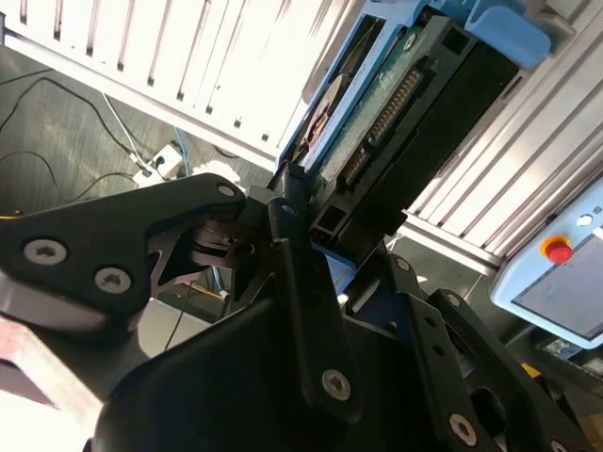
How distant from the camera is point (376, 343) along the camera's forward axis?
0.090 m

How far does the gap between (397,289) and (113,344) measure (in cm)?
7.6

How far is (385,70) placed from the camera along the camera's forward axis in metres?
0.120

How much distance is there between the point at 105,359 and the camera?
6.4 cm

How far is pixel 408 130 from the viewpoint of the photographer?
0.105m

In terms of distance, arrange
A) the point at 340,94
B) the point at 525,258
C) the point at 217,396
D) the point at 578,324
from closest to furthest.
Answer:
the point at 217,396 < the point at 340,94 < the point at 525,258 < the point at 578,324

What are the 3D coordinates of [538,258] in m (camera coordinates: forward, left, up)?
(0.515, -0.332, -0.048)

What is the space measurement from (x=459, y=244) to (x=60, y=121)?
1.506 metres

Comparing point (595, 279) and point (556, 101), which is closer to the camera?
point (556, 101)

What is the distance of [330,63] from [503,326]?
5.918 feet

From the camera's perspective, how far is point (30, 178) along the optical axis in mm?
1561

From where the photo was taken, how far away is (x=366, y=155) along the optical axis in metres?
0.112

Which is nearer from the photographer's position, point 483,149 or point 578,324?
point 483,149

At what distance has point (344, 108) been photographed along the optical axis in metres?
0.139

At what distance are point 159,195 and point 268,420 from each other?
0.059m

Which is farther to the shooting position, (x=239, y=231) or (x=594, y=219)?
(x=594, y=219)

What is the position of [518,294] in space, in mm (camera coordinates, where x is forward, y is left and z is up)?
(553, -326, -104)

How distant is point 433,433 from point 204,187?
3.16 inches

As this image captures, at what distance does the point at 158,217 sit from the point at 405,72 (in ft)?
0.246

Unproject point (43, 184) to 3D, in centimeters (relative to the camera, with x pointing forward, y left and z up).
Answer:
(157.0, 108.6, 17.1)

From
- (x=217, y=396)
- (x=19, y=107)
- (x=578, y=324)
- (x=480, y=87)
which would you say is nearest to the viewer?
(x=217, y=396)

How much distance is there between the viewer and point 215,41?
17.36 inches

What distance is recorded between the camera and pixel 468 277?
1.654 metres
